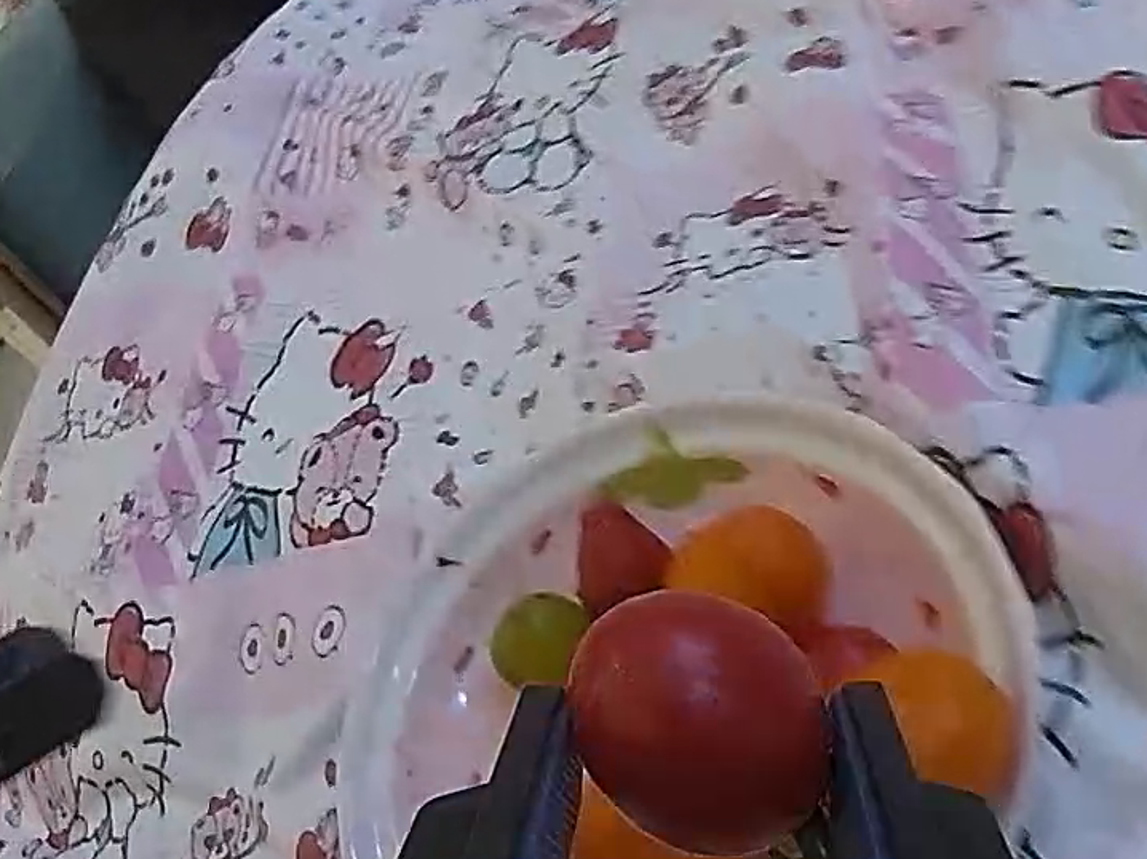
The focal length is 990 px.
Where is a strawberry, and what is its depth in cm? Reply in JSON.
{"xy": [623, 558], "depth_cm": 27.7}
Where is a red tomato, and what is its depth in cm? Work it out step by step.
Location: (694, 709)
Edges: (572, 723), (825, 723)
Size in the image = 825 - 572 = 253 px
Actual size ≈ 3.0 cm
Distance from the camera = focal length × actual size / size in the image = 990 × 3.0 / 253 = 11.7 cm
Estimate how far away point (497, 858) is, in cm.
8.2
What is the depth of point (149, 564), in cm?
36.5
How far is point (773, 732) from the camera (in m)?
0.11
